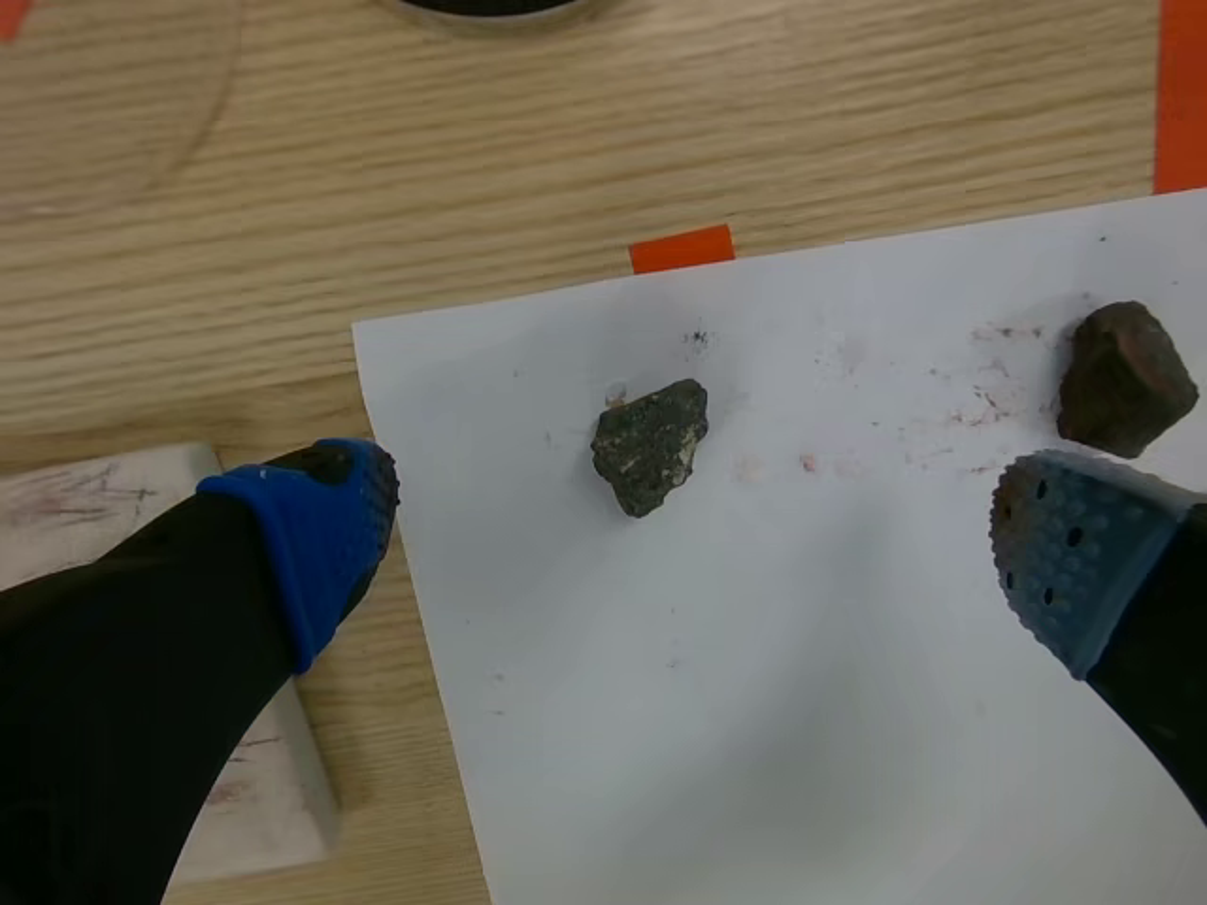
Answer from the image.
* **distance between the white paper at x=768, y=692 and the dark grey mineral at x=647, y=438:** 74 mm
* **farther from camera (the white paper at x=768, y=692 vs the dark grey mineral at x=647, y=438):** the white paper
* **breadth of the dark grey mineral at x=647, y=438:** 24 mm
